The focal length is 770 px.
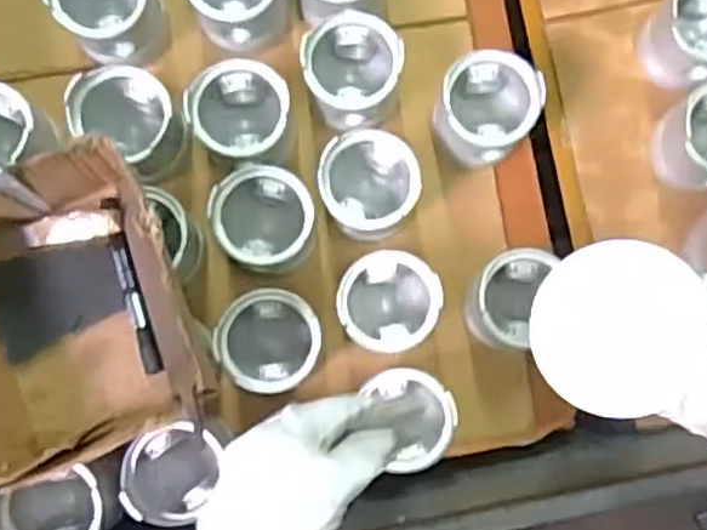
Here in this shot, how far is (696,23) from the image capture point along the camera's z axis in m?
0.714

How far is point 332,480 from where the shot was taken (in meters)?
0.363

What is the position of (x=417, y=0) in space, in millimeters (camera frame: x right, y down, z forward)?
(64, -253, 763)

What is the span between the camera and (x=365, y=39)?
69.9 cm

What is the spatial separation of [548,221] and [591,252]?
0.382 metres

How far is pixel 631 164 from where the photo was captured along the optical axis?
733 millimetres

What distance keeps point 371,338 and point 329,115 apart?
0.211m

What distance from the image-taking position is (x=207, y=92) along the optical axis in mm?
710

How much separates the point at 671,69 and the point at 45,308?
0.584 metres

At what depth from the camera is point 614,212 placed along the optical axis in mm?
733

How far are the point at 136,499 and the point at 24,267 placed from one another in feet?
0.669

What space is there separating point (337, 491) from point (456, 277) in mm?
397

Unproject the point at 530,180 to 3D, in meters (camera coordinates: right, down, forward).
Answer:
(0.170, -0.080, 0.740)

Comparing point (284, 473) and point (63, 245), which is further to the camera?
point (63, 245)

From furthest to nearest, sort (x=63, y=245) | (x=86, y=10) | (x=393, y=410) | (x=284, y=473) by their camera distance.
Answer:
1. (x=86, y=10)
2. (x=63, y=245)
3. (x=393, y=410)
4. (x=284, y=473)

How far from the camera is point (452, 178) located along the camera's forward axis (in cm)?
74.0

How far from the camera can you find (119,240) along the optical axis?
62.0cm

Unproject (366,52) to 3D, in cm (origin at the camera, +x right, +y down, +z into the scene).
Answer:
(1.4, -19.1, 72.0)

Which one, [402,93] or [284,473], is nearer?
[284,473]

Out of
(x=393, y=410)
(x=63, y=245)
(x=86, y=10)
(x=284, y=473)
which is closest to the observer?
(x=284, y=473)

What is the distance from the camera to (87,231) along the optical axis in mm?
619

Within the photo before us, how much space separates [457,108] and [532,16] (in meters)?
0.125

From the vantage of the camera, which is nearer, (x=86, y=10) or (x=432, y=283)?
(x=432, y=283)
